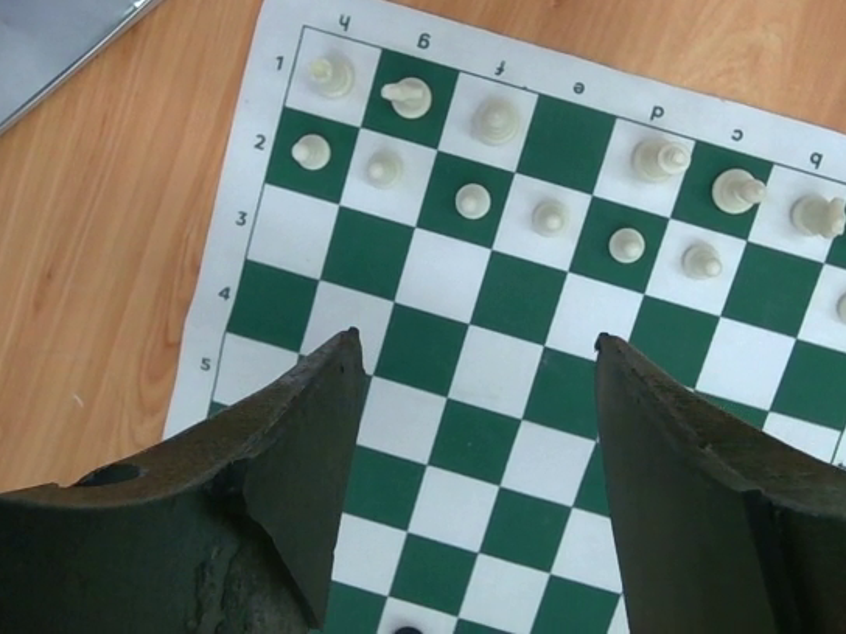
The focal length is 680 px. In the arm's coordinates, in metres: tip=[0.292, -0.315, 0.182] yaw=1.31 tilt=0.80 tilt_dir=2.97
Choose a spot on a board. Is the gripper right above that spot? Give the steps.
Board: pixel (520, 299)
Where the gripper would land: (510, 273)
Gap right in the image: about 0.005 m
Gap up in the image: about -0.012 m
Image right, in the arm's axes = (cos(yaw), sin(yaw)) = (cos(1.31), sin(1.31)) = (0.258, 0.966)
Image up, in the arm's axes = (-sin(yaw), cos(yaw)) = (-0.966, 0.258)
Move = gap right * image right + gap up * image up = 0.005 * (0.258, 0.966) + (-0.012) * (-0.966, 0.258) = (0.013, 0.002) m
New position = tip + move = (0.292, -0.315) + (0.013, 0.002) = (0.305, -0.313) m
Length of the move = sqrt(0.013^2 + 0.002^2) = 0.013 m
Lined up (within 0.02 m)? 0.013 < 0.02, so yes
